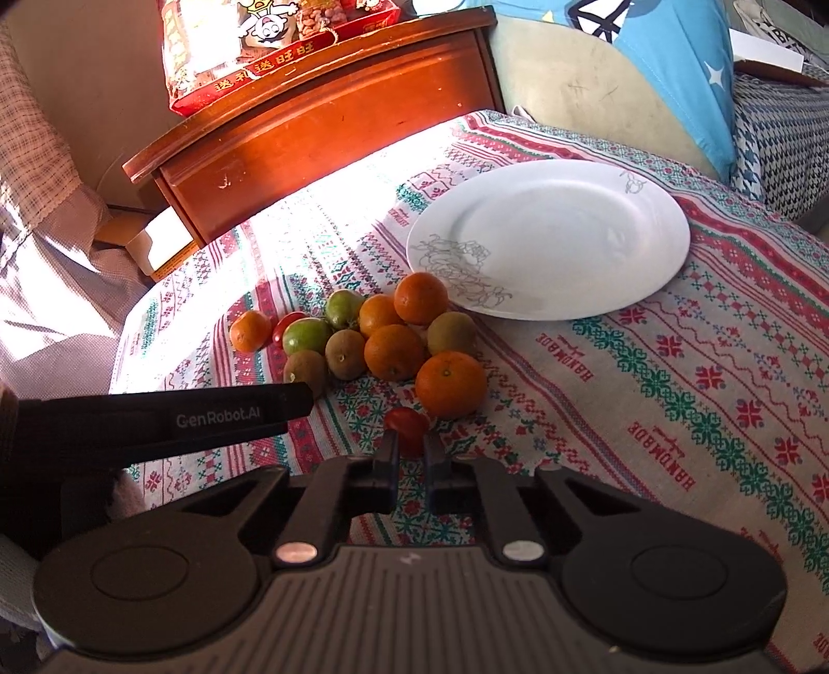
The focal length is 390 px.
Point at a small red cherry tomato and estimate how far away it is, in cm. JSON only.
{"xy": [283, 324], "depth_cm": 25.4}
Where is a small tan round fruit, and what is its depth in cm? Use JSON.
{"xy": [346, 345], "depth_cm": 21.4}
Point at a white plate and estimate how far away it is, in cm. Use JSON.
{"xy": [548, 239], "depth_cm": 24.5}
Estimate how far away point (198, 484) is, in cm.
20.2
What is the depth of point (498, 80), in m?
0.434
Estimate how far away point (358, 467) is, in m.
0.095
